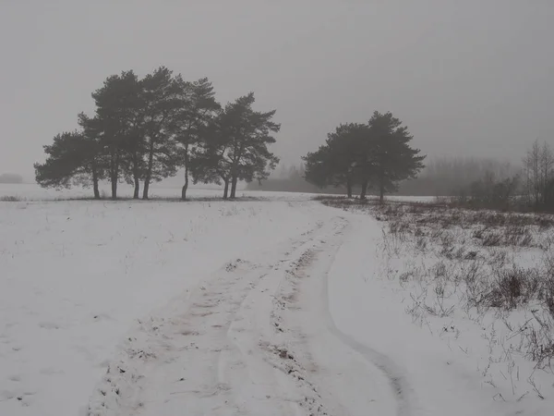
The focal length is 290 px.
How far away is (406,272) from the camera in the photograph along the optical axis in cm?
714

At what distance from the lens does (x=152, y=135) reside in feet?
90.2

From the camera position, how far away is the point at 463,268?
682 cm

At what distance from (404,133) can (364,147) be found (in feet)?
18.2

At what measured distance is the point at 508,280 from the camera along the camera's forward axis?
5.83m

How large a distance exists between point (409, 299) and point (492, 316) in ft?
4.18

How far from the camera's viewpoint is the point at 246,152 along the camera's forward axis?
33.2 metres

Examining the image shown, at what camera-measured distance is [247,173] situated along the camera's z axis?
1294 inches

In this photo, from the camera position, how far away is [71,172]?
27.1m

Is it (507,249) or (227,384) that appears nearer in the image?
(227,384)

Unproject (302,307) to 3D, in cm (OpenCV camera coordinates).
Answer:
(45, 177, 526)

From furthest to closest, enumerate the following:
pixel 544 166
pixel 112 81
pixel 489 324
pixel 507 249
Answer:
pixel 544 166 → pixel 112 81 → pixel 507 249 → pixel 489 324

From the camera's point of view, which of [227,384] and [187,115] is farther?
[187,115]

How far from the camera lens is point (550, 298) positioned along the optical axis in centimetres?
484

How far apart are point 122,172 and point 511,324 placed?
30.7m

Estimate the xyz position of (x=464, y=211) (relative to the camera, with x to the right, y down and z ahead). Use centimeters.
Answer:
(1324, 23, 2073)

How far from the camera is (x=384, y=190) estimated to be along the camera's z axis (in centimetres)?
4116

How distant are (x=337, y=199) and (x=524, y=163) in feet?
107

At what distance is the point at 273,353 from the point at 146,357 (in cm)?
162

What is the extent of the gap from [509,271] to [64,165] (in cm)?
3154

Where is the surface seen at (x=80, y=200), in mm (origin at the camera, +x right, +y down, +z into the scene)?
(-17702, -708, 26547)

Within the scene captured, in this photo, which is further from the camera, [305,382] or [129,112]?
[129,112]

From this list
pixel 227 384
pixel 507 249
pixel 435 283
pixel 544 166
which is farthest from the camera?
pixel 544 166
